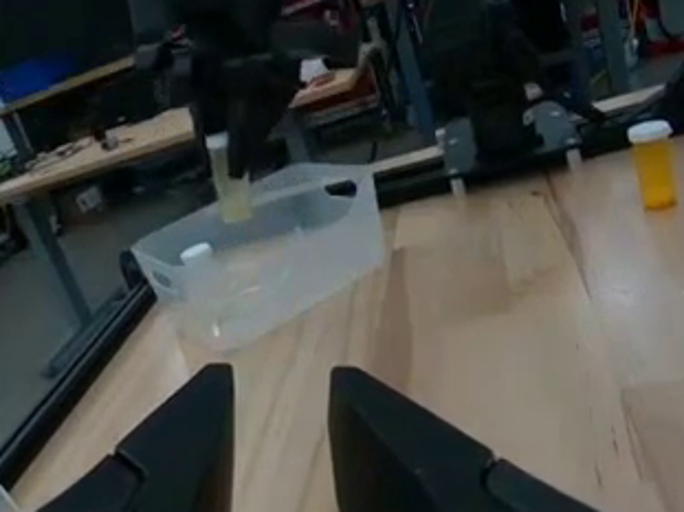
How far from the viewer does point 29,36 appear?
4740mm

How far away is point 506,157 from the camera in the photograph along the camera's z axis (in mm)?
720

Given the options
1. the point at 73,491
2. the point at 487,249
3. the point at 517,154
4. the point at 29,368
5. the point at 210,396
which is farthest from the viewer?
the point at 29,368

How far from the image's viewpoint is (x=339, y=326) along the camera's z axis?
1.784 feet

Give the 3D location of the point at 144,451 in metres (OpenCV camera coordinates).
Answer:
(-0.021, 0.021, 0.073)

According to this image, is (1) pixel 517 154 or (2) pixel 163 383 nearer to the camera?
(2) pixel 163 383

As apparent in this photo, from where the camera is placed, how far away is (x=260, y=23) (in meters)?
0.471

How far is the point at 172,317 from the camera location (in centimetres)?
64.7

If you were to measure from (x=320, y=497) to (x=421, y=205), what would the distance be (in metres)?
0.413

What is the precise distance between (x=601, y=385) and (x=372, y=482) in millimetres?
341

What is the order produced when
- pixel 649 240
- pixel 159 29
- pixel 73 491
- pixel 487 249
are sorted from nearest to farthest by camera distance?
1. pixel 73 491
2. pixel 159 29
3. pixel 649 240
4. pixel 487 249

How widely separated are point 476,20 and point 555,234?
215 millimetres

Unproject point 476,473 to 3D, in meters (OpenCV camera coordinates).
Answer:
(0.013, 0.022, 0.073)

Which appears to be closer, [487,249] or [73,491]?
[73,491]

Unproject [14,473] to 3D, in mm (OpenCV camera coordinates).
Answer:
(-233, 156, 473)

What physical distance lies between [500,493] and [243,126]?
44.4cm

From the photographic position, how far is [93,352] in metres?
0.605

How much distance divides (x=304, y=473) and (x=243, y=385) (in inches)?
4.90

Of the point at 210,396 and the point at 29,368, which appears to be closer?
the point at 210,396

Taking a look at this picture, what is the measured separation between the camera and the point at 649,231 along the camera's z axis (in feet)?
1.780

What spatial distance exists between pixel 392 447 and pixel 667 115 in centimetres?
69.4

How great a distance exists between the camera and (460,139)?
0.776 m

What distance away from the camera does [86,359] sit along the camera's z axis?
0.592 metres
